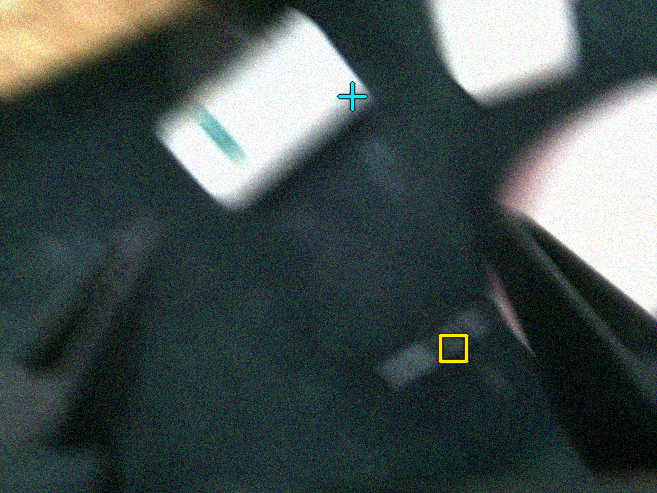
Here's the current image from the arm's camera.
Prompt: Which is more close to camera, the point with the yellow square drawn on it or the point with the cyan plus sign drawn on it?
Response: Should be the point with the cyan plus sign drawn on it.

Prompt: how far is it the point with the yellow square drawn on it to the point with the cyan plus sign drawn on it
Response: Estimated: 0.153 metres.

